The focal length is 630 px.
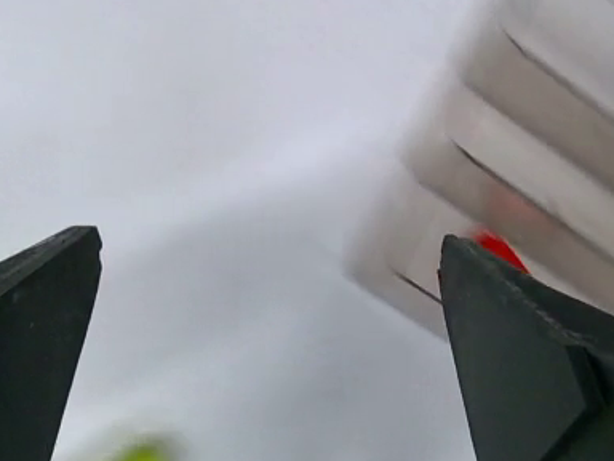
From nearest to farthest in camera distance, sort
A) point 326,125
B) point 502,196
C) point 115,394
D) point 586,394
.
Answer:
1. point 586,394
2. point 115,394
3. point 326,125
4. point 502,196

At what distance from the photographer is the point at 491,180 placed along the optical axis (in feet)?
1.371

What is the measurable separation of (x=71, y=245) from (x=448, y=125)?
0.323 meters

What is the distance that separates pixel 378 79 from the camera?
1.315ft

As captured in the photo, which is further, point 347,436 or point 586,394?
point 347,436

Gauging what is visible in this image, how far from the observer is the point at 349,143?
0.388 metres

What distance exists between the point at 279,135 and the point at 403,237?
0.099 metres

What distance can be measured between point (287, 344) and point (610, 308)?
23.0 cm

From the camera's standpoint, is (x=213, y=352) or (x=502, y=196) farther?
(x=502, y=196)

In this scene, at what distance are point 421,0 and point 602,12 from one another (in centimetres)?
15.7

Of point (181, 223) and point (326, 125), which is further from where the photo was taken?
point (326, 125)

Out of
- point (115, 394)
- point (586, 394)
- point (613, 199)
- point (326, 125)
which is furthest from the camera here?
point (613, 199)

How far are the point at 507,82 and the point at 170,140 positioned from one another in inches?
9.24

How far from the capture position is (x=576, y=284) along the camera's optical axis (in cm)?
42.8

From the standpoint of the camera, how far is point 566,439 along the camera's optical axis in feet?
0.277

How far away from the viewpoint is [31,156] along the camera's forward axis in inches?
12.85

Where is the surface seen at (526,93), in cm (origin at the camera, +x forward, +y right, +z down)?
(43.1, 15.2, -9.5)

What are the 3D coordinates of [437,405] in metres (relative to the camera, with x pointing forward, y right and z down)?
(0.384, 0.077, 0.103)

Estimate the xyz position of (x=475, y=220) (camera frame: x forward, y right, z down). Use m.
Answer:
(0.410, 0.109, -0.007)

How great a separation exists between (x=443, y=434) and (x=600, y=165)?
21.6 centimetres

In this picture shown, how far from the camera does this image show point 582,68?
17.91 inches

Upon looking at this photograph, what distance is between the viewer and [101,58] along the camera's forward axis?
0.345 meters

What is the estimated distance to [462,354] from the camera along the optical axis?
5.20 inches
